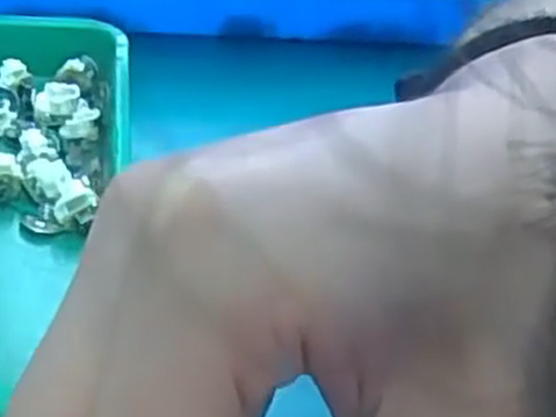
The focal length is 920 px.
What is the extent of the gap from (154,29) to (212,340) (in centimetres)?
31.1

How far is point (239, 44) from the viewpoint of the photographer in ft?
1.438

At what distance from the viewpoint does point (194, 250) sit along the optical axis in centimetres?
13.0

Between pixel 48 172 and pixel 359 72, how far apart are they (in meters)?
0.206

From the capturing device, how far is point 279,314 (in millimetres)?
131

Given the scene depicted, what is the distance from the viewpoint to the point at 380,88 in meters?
0.469

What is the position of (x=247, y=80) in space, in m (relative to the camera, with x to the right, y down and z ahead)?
(-0.016, -0.063, 0.457)

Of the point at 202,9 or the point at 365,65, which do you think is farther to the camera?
the point at 365,65

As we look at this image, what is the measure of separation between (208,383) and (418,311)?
3.6 cm

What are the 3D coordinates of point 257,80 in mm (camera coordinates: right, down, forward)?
(-11, -64, 457)

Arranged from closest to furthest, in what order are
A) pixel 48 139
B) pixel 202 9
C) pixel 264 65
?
pixel 48 139 → pixel 202 9 → pixel 264 65

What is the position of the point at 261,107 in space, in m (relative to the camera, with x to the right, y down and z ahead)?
(-0.009, -0.052, 0.470)

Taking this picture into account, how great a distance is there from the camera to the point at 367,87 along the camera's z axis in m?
0.468

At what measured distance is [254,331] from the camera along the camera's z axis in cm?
13.0

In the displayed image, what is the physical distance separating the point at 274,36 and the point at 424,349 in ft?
0.993

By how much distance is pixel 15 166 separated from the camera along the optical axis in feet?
0.974

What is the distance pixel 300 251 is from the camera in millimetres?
132

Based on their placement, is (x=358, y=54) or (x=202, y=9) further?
(x=358, y=54)

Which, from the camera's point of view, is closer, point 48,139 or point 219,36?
point 48,139

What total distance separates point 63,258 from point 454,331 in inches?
6.51

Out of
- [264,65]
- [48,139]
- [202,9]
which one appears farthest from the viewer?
[264,65]

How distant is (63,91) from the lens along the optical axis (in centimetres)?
32.6

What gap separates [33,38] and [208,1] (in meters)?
0.081
